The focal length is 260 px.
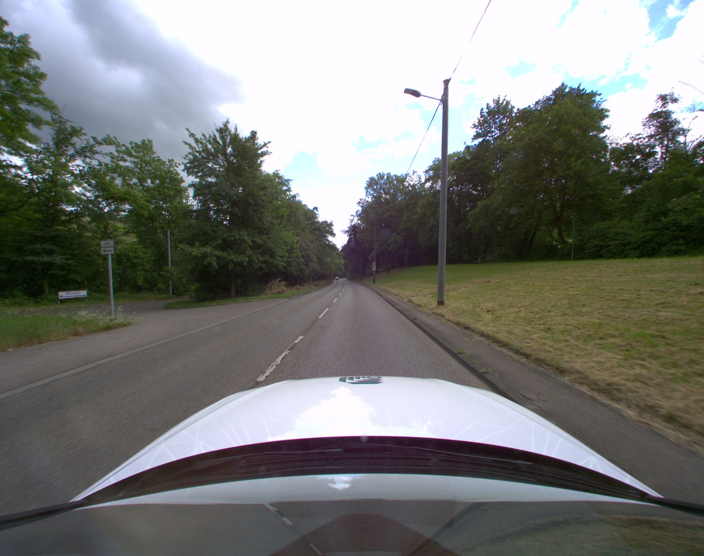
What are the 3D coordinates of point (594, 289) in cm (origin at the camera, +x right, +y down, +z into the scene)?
(789, 42, 873)

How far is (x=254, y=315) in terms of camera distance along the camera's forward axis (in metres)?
10.8

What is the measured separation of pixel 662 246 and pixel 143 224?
4916 cm

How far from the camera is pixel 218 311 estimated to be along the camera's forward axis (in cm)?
1250

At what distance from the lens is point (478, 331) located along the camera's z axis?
6689 millimetres

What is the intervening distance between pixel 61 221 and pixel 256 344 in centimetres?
3306

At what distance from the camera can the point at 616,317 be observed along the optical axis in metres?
5.74

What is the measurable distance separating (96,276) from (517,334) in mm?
38242

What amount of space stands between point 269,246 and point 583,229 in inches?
958

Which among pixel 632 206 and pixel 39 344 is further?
pixel 632 206

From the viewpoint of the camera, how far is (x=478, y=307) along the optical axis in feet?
31.1

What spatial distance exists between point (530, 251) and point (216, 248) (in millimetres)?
32331

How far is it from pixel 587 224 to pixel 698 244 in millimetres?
8249

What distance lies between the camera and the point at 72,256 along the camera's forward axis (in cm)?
2639

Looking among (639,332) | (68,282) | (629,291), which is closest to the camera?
(639,332)

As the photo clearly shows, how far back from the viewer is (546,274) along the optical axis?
1394 cm

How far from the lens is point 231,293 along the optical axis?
20.4 metres

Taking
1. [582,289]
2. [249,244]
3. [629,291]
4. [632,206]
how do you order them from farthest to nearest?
[632,206]
[249,244]
[582,289]
[629,291]

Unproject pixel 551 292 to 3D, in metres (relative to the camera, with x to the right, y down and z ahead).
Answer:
(6.98, 0.57, 9.45)

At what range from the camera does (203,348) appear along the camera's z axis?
5.85 m

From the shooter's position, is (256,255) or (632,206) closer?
(256,255)

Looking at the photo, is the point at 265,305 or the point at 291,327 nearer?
the point at 291,327

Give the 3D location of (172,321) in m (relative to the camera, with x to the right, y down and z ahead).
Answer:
(-6.82, 1.65, 9.77)
